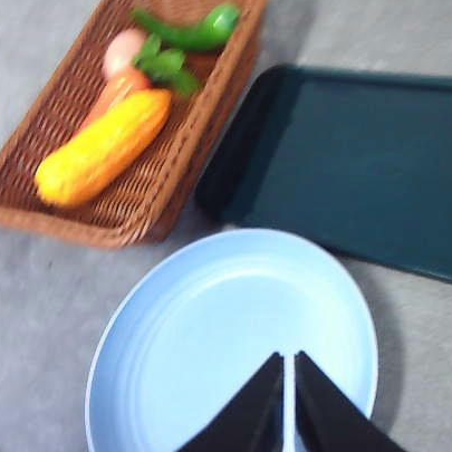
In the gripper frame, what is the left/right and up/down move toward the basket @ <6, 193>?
left: 9.5 inches, then down: 1.7 inches

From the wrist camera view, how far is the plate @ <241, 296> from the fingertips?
9.5 inches

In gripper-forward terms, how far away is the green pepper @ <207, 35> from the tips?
14.3 inches

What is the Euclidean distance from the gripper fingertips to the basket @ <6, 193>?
15.8 inches

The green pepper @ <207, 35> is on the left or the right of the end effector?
left

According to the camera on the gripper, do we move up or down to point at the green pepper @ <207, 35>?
up

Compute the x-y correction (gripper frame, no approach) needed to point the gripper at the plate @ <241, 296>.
left: 1.3 inches, then down: 3.7 inches

